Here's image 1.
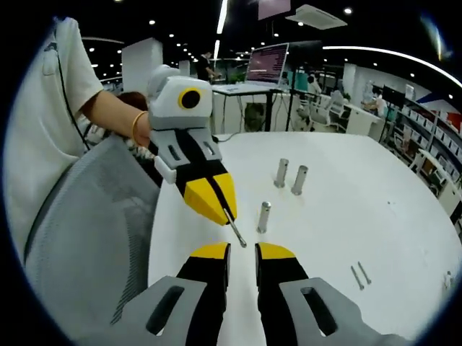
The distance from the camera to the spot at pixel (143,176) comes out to 1 ft.
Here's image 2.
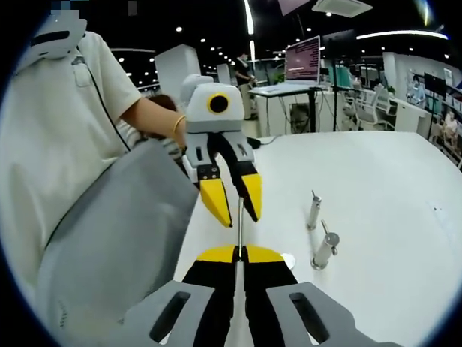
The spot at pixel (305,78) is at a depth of 2 ft.
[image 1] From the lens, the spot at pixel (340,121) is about 10 ft away.
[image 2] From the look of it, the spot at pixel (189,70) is 11 ft from the camera.
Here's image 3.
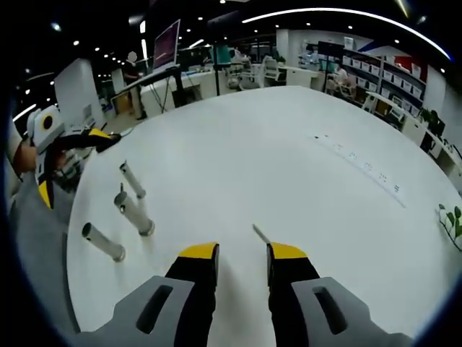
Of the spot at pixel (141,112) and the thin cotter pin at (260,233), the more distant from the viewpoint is the spot at pixel (141,112).
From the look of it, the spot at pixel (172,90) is 5 ft from the camera.
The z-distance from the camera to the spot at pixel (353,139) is 1 ft.
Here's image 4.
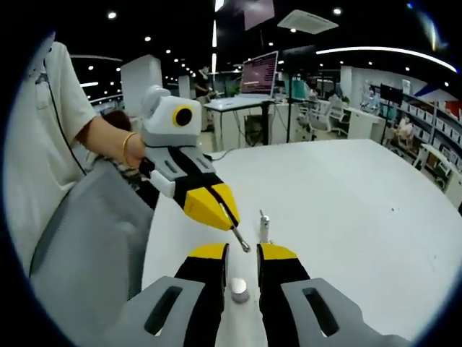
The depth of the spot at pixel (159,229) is 1 ft.
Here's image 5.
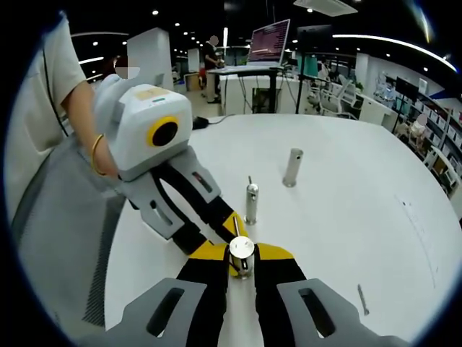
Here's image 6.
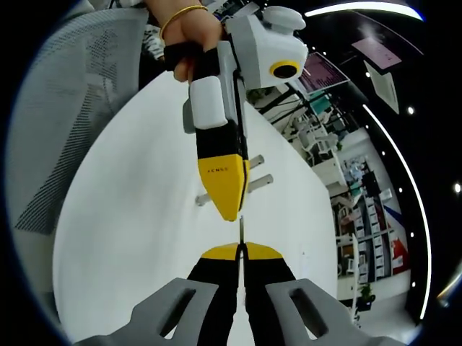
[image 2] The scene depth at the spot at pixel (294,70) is 2 ft.
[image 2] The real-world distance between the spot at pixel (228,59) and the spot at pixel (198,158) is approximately 20 ft.
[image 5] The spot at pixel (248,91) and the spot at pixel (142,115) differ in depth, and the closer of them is the spot at pixel (142,115).
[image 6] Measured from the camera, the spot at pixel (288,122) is 8 ft away.
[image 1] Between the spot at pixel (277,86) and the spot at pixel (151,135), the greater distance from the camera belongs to the spot at pixel (277,86).
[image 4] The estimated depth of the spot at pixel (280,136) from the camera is 7 ft.
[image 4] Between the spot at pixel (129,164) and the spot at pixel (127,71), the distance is 15 ft.
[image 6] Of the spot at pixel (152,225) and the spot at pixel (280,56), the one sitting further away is the spot at pixel (152,225).
